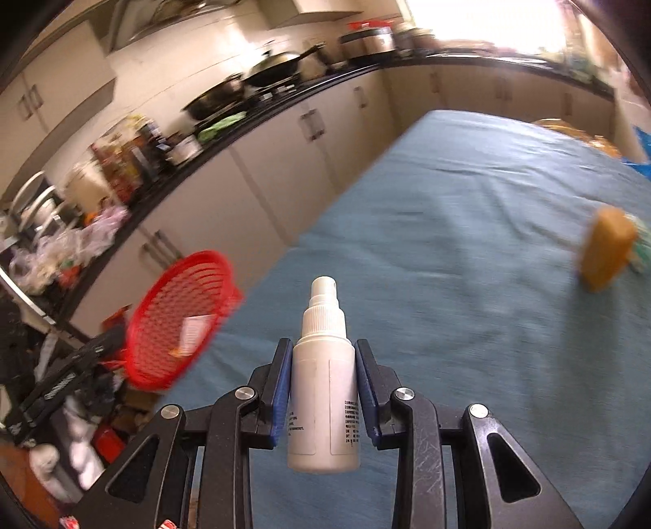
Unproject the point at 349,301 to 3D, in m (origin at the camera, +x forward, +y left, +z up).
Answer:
(0.194, -0.022, -0.017)

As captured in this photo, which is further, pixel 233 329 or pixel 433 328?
pixel 233 329

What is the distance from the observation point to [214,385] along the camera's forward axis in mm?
186

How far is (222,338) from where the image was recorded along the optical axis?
214 mm

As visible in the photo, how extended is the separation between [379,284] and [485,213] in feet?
0.437

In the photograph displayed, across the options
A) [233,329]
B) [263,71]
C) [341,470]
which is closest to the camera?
[341,470]

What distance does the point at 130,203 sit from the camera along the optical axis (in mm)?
643

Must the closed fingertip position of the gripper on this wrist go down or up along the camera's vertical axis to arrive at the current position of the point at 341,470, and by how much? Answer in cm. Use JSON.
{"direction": "down", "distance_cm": 3.7}

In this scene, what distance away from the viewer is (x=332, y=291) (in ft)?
0.431

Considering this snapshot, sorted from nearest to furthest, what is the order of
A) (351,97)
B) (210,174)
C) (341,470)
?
(341,470), (210,174), (351,97)

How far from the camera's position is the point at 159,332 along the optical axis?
1.097 feet

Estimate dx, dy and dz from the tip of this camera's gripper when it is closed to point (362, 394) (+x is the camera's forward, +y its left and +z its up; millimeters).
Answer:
(-40, -15, -8)

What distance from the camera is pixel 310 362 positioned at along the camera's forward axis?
0.098 m

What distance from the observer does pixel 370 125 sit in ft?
3.951

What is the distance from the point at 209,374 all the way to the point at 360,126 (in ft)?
4.443

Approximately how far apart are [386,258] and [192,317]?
321 mm

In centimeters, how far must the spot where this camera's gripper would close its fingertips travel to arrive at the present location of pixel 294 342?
6.4

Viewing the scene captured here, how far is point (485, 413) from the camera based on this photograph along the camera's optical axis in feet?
0.199

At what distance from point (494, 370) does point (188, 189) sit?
82.8 centimetres

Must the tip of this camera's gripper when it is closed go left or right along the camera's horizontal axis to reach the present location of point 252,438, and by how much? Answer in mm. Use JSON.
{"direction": "left", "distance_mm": 22}

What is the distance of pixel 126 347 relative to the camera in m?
0.262

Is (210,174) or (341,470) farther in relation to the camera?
(210,174)

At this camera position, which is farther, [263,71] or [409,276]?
[263,71]

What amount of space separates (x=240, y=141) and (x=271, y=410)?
0.881 metres

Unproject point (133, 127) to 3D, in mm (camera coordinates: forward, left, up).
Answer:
(597, 696, 567)

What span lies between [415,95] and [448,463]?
1678 millimetres

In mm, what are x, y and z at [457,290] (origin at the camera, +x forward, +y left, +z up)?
(167, -102, -7)
